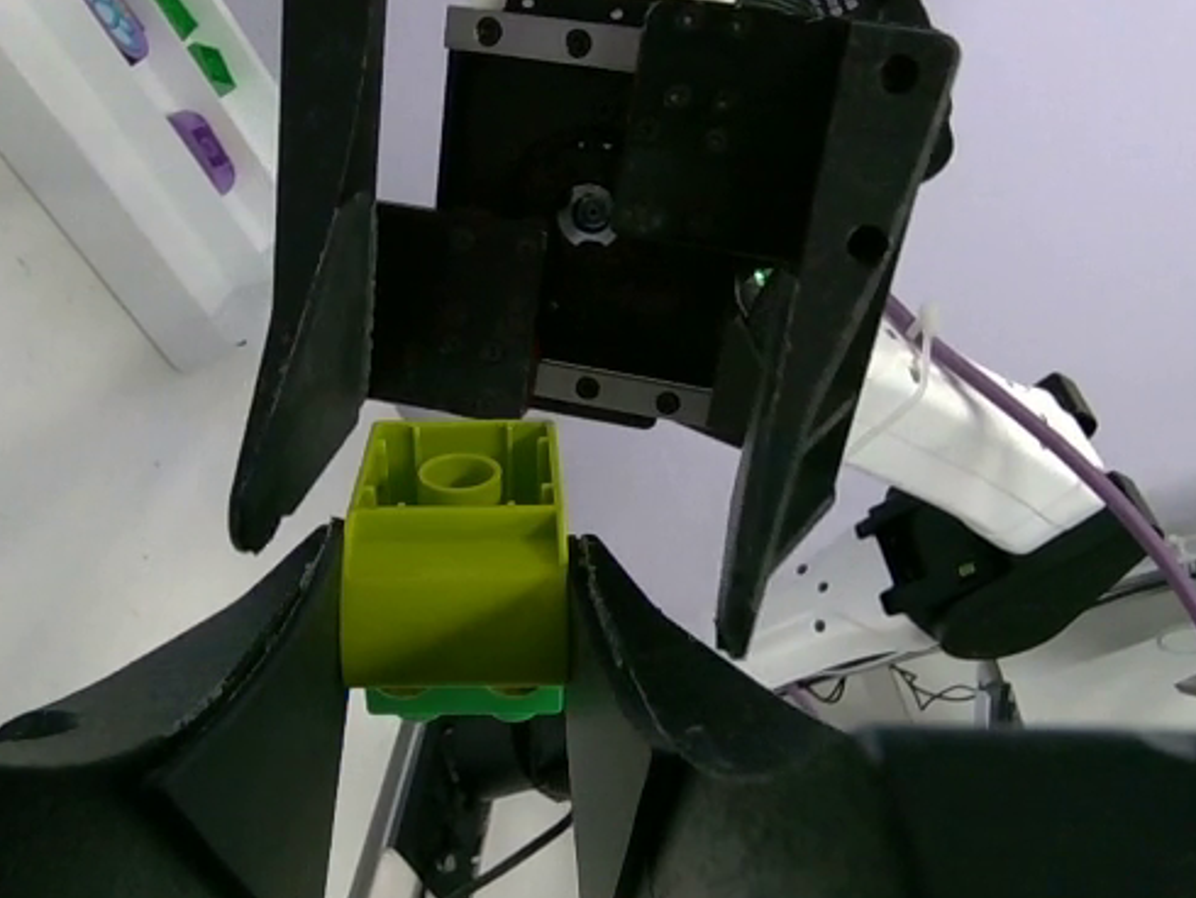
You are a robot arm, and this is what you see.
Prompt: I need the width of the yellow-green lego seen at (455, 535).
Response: 1.2 in

